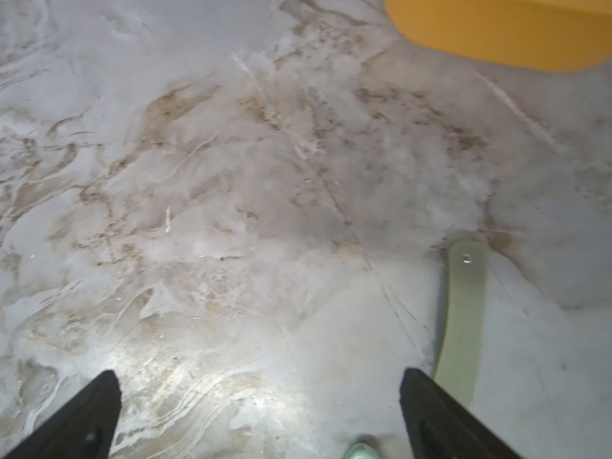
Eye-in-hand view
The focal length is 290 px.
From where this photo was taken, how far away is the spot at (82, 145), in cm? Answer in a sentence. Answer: The range from the camera to the spot at (82, 145) is 18.9 cm.
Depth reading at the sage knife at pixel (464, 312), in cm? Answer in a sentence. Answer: The depth of the sage knife at pixel (464, 312) is 19.0 cm.
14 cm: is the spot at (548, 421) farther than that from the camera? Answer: yep
